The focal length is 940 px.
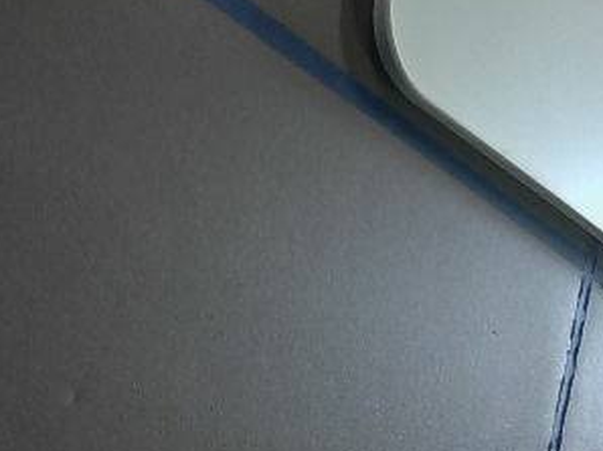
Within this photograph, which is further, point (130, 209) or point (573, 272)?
point (573, 272)

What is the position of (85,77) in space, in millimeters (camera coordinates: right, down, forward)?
(-61, -42, 274)

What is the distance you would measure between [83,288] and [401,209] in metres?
0.141

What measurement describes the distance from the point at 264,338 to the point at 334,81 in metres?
0.097

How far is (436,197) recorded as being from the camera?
15.14 inches

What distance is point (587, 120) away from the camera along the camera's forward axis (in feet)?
1.536

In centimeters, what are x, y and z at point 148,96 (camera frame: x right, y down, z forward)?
(-4.6, -3.9, 28.9)

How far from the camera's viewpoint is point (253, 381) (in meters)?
0.316

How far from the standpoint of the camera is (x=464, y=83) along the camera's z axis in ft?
1.293

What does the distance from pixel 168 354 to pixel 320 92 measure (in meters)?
0.109

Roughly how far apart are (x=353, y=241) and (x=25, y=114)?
133mm

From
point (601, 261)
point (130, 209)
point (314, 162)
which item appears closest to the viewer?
point (130, 209)

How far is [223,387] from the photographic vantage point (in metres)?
0.308

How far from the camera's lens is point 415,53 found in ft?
1.217

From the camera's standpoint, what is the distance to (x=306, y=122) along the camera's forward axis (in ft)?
1.095

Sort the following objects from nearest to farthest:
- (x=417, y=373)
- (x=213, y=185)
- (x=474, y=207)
(x=213, y=185) < (x=417, y=373) < (x=474, y=207)

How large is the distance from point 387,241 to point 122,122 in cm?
12.4

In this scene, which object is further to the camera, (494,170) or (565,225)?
(565,225)

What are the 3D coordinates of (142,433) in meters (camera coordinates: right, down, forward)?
(-0.047, 0.062, 0.286)

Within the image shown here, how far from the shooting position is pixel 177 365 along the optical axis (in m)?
0.295

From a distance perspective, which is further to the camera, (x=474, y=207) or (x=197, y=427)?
(x=474, y=207)

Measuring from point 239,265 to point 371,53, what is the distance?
0.102 meters

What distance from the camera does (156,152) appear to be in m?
0.290
